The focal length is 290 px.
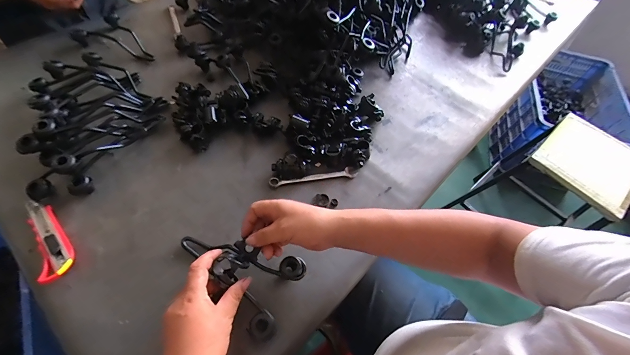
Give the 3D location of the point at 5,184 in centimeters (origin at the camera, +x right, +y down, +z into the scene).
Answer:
(-52.1, 1.3, 48.6)

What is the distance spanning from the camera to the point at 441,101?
682 mm

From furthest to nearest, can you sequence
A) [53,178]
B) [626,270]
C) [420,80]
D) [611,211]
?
1. [611,211]
2. [420,80]
3. [53,178]
4. [626,270]

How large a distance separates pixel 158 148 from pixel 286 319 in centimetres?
39.2

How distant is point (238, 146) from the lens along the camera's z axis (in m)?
0.571

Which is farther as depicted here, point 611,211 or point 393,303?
point 611,211

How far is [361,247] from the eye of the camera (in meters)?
0.405

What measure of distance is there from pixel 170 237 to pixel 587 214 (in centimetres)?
136.2

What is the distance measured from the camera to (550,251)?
294mm

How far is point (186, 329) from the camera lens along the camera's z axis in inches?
12.58

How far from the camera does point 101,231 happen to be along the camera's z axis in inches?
18.54

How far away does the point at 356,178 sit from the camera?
21.66 inches

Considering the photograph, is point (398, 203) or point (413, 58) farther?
point (413, 58)

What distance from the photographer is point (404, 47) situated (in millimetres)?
759

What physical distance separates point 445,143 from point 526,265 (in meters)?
0.334

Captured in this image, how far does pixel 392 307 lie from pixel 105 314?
0.448m

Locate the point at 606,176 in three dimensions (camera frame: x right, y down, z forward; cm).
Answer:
(97.0, -0.5, 96.0)

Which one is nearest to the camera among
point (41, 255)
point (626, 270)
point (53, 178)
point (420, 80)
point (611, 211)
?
point (626, 270)

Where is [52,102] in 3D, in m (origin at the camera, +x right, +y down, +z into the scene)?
(-0.499, -0.142, 0.549)

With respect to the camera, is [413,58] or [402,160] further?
[413,58]

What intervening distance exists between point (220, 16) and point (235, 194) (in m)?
0.535

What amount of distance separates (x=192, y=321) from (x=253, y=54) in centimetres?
61.1

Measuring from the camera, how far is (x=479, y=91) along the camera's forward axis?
2.282ft
